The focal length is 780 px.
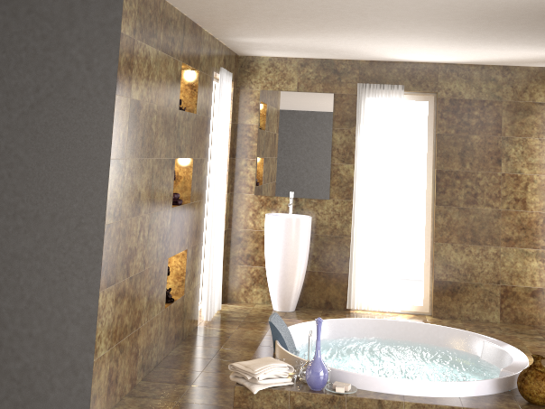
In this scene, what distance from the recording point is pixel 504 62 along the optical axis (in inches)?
297

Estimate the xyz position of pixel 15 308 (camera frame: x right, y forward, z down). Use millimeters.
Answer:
(-1407, 4487, 550)

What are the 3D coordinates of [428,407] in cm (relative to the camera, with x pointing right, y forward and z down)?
(90, 485, 114)

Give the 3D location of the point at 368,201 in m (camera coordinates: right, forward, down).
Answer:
(0.96, 7.97, -0.04)

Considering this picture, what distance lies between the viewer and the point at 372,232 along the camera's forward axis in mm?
7990

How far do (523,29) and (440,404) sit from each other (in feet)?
8.66

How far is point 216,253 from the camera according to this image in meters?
7.36

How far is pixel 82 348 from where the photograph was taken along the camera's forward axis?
4.45 metres

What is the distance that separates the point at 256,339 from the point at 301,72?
2.77 meters

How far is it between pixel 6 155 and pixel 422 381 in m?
2.78

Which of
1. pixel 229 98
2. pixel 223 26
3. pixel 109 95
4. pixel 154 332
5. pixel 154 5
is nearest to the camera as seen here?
pixel 109 95

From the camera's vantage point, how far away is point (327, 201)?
8.06 meters

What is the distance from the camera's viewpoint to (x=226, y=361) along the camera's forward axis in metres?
6.00

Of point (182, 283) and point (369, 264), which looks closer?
point (182, 283)

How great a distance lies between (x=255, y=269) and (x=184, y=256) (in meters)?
1.85

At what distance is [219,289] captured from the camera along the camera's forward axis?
765 cm

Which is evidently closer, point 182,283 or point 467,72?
point 182,283

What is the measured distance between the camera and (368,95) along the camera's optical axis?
790cm

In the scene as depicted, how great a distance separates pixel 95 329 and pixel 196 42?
2.60 metres

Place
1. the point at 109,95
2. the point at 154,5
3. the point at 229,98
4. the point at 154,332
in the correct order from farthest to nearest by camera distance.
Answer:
the point at 229,98, the point at 154,332, the point at 154,5, the point at 109,95

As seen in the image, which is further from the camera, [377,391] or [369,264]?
[369,264]

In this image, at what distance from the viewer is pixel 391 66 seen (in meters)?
7.89

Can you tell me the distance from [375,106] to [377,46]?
3.73ft
